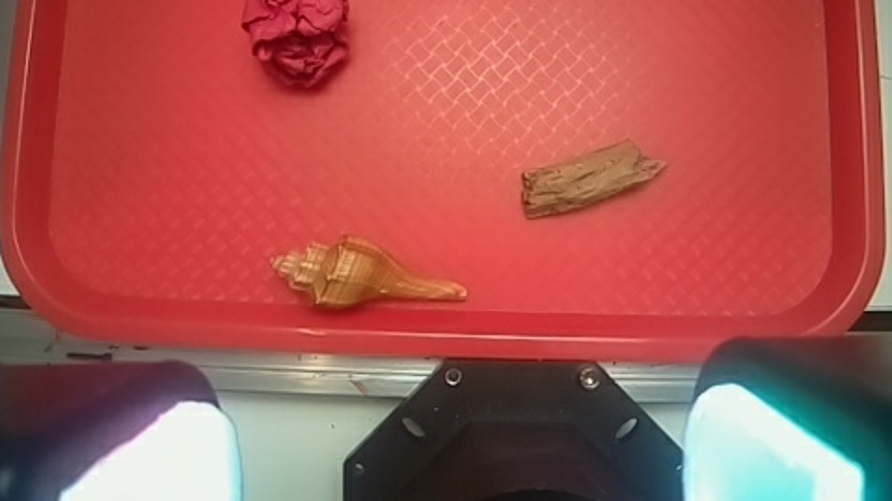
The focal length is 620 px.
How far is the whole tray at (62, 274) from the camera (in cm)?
30.7
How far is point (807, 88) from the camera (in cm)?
30.4
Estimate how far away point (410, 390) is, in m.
0.29
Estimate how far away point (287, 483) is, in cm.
29.2
